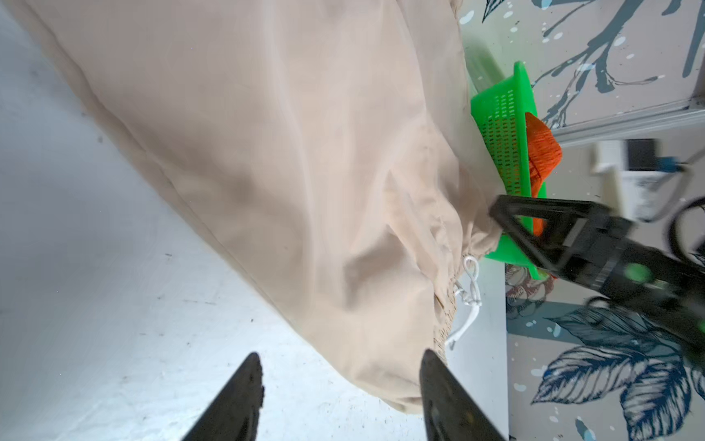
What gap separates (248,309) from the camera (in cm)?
16.6

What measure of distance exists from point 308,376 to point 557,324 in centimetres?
74.2

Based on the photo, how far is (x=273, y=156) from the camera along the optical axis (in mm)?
156

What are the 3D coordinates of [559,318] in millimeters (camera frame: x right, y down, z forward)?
(501, 220, 706)

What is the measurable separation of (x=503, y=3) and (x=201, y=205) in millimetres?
631

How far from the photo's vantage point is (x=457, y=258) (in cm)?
37.2

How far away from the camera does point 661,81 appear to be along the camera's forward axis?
0.614 metres

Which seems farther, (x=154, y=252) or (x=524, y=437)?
(x=524, y=437)

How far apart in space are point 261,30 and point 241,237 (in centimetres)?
10.8

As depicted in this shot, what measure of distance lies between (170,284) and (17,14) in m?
0.115

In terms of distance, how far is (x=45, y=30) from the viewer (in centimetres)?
9.9

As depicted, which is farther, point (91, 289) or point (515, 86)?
point (515, 86)

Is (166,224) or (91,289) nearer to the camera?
(91,289)

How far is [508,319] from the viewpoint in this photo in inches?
30.39

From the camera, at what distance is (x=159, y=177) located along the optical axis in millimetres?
129

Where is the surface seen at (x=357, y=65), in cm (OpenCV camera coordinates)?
(0.3, -10.7, 19.8)

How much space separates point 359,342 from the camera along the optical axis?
0.223 meters
